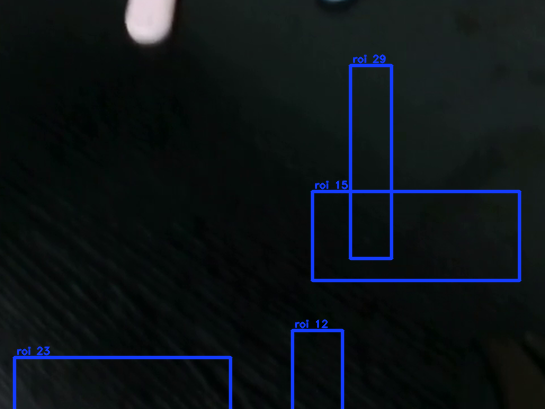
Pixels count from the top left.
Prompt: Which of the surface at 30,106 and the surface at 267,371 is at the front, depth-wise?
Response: For the surface at 30,106 versus the surface at 267,371, closer to the camera is the surface at 267,371.

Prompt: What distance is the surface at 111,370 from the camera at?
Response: By my estimate, the surface at 111,370 is 27.6 cm from the camera.

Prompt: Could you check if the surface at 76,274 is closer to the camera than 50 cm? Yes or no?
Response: Yes

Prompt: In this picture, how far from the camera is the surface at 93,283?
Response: From the viewpoint of this photo, the surface at 93,283 is 28.7 cm away.

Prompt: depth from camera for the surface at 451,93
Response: The depth of the surface at 451,93 is 29.9 cm.

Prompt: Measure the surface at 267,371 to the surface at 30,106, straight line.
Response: Between the surface at 267,371 and the surface at 30,106, the distance is 16.4 cm.

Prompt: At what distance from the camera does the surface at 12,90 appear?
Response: The camera sees the surface at 12,90 at a depth of 32.0 cm.

